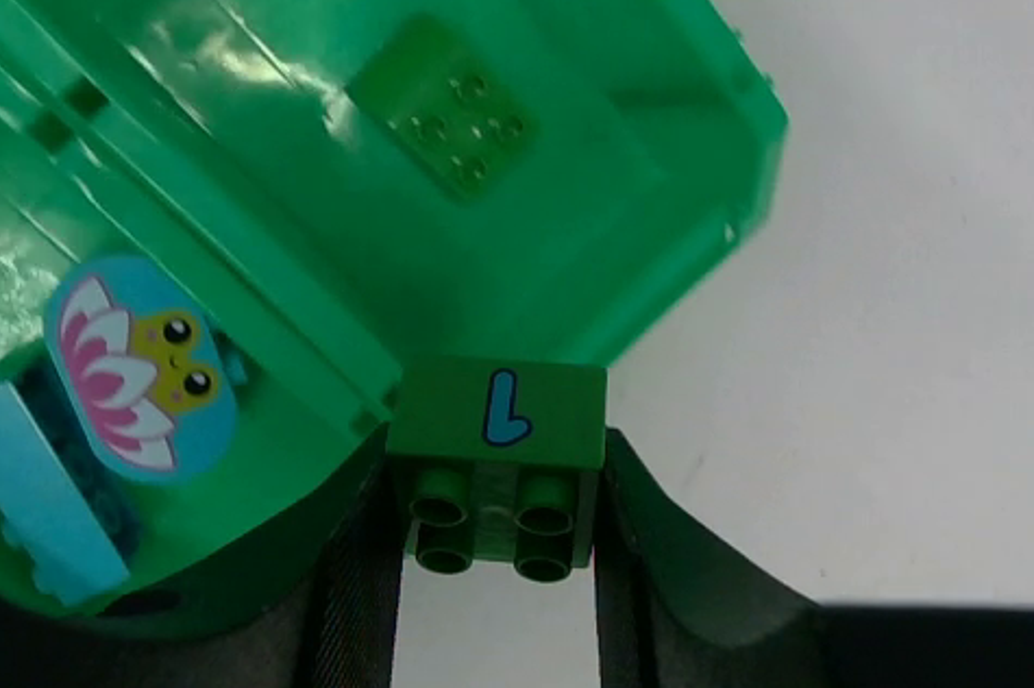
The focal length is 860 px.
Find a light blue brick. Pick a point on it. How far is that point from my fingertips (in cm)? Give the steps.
Where the fingertips would meet: at (502, 439), depth ≈ 14.9 cm
Light blue brick: at (29, 497), depth ≈ 22.1 cm
Ahead = object depth - fingertip depth = 22.1 - 14.9 = 7.2 cm
Right of the fingertips ≈ -12.7 cm
Down from the fingertips ≈ 2.4 cm
Total distance = √(ahead² + right² + down²) = √(7.2² + (-12.7)² + 2.4²) = 14.8 cm
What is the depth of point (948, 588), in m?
0.367
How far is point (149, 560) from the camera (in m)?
0.264
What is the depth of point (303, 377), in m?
0.191
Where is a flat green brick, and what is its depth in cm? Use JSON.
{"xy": [451, 125], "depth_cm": 24.2}
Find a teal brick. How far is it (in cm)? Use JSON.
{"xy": [146, 366], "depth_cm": 22.0}
